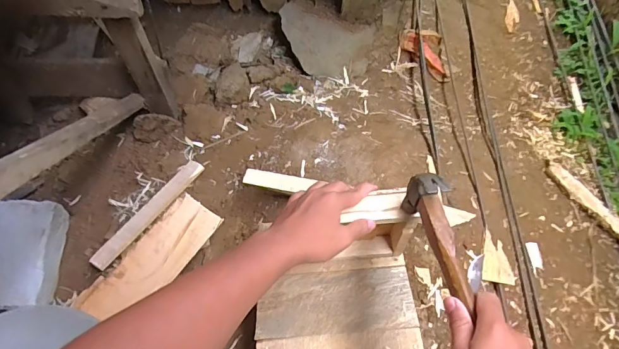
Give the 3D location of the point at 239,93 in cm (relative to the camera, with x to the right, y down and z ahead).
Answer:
(-16.4, -18.9, 95.2)

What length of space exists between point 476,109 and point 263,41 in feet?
1.966

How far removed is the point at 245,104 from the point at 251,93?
3.3 cm

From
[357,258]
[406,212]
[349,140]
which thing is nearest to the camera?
[406,212]

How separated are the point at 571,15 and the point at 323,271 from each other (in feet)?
3.771

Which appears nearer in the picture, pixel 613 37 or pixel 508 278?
pixel 508 278

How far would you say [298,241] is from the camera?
1.381 feet

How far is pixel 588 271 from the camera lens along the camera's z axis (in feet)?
2.696

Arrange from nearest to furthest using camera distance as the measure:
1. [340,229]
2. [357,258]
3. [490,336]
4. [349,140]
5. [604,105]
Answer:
[490,336] → [340,229] → [357,258] → [349,140] → [604,105]

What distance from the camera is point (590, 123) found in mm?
1037

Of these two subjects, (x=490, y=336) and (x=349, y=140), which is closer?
(x=490, y=336)

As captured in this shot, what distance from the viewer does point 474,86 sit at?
1077mm

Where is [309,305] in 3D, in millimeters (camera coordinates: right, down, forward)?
(0, 193, 597)

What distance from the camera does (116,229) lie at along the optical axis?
801 millimetres

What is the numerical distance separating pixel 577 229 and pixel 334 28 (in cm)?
74.7

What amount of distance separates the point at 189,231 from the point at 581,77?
110.2cm

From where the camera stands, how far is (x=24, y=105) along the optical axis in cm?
91.9

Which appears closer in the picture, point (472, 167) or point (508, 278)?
point (508, 278)

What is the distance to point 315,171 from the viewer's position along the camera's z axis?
802mm

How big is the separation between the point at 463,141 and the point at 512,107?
0.761ft

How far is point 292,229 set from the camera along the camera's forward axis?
17.00 inches

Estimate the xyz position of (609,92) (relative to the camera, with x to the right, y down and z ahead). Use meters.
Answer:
(0.785, -0.214, 1.057)

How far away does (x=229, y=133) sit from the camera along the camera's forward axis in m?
0.926
